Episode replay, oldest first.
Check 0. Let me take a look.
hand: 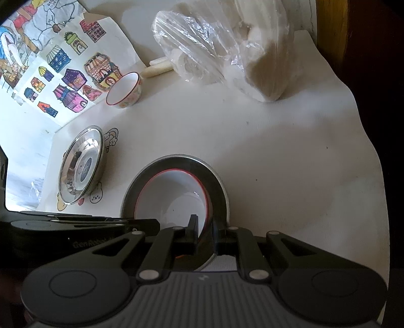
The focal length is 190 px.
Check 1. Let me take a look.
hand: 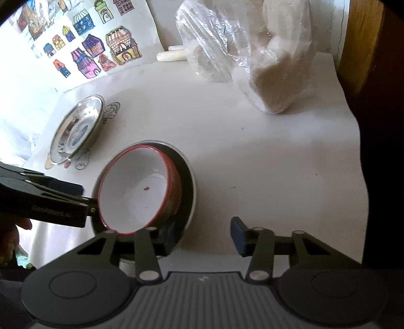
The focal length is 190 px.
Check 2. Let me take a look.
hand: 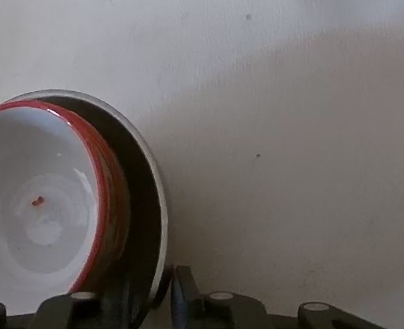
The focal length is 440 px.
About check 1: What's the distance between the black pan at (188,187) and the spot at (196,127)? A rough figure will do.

I get 13 centimeters.

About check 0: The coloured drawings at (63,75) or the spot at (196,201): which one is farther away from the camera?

The more distant is the coloured drawings at (63,75).

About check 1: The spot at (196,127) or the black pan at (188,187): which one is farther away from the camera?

The spot at (196,127), by depth.

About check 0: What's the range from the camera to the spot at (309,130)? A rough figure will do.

It's 19 centimeters away.

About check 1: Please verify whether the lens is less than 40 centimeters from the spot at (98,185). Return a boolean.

True

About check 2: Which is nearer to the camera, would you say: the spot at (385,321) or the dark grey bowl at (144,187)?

The dark grey bowl at (144,187) is closest.

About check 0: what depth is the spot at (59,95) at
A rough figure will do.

Approximately 35 centimeters.

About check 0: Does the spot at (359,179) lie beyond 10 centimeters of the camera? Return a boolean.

True

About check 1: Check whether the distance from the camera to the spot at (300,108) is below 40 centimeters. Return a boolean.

True

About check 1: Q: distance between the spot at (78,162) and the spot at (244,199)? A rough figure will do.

30 centimeters

